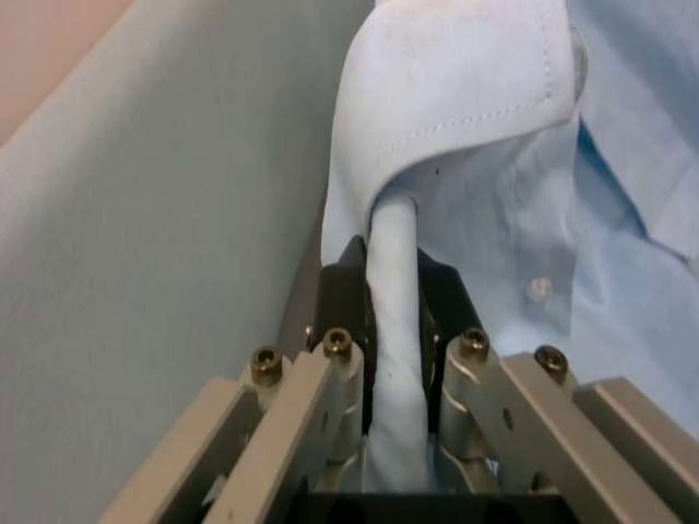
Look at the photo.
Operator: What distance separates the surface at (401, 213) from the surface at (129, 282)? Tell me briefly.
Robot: It's about 15.7 inches.
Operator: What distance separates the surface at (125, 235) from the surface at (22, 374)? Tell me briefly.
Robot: It's about 5.5 inches.
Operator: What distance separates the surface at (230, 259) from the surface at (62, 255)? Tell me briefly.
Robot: It's about 8.8 inches.
